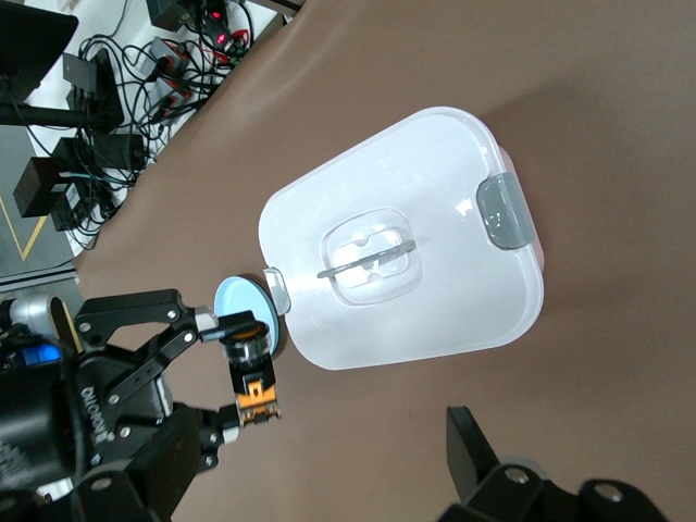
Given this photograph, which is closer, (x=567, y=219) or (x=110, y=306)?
(x=110, y=306)

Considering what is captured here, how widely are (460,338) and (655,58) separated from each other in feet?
1.095

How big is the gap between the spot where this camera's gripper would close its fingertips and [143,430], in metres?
0.171

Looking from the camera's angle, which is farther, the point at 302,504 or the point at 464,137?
the point at 302,504

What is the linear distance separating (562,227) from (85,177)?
46.71 inches

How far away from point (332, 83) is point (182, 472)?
605mm

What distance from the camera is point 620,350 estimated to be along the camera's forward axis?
47.2cm

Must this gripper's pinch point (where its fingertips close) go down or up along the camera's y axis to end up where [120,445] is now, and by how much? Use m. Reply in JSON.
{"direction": "down", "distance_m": 0.057}

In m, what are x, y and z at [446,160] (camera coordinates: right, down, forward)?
(0.090, -0.096, 0.393)

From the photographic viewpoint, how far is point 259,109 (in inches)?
28.90

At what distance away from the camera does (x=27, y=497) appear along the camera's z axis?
10.2cm

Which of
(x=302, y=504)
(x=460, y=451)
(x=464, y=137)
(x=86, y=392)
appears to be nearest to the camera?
(x=460, y=451)

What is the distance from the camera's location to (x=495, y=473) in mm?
106

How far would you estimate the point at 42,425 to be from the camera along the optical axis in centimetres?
23.7

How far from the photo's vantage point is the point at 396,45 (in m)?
0.562

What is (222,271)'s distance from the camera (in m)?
0.885

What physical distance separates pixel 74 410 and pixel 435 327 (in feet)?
1.034

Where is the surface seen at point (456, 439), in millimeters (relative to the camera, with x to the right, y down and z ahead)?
(33, 56, 132)

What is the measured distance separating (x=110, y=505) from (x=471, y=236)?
352mm

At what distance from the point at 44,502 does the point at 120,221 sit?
1.159 meters

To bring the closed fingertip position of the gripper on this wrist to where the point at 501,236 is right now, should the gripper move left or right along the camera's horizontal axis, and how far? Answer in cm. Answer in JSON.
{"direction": "right", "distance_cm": 14.5}

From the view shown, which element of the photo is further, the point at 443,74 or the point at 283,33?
the point at 283,33

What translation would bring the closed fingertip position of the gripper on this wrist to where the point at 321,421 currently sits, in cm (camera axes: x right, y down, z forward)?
(-4.4, 23.9, 62.5)

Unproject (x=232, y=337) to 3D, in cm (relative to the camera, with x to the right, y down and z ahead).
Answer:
(-8.3, 5.3, 29.6)

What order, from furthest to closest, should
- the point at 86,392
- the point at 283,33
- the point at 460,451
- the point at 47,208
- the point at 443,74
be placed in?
the point at 47,208 > the point at 283,33 > the point at 443,74 > the point at 86,392 > the point at 460,451

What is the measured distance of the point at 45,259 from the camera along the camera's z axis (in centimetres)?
148.3

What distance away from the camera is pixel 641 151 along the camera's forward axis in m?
0.427
